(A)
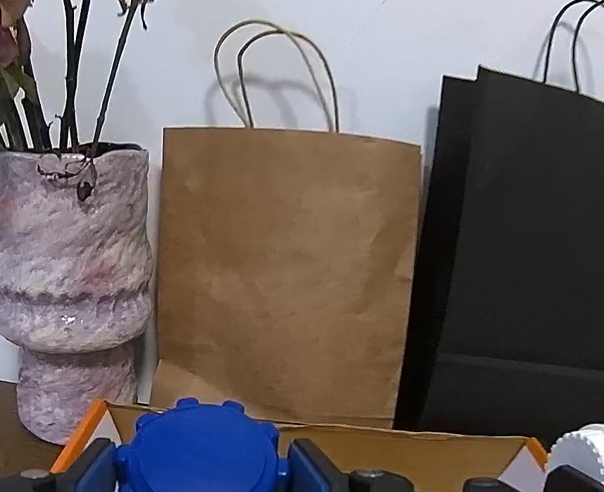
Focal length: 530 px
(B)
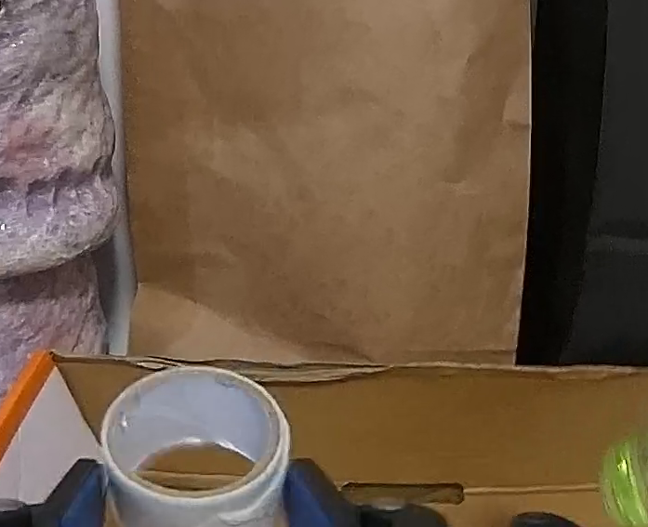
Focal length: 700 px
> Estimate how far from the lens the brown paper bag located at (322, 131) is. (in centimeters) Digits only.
32.3
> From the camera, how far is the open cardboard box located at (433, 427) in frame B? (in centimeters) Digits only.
30.4
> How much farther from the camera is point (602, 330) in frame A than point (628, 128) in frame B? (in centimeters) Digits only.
8.3
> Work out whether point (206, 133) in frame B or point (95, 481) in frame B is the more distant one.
point (206, 133) in frame B
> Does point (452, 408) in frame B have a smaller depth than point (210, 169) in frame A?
Yep.
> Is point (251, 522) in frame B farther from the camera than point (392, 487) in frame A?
Yep.
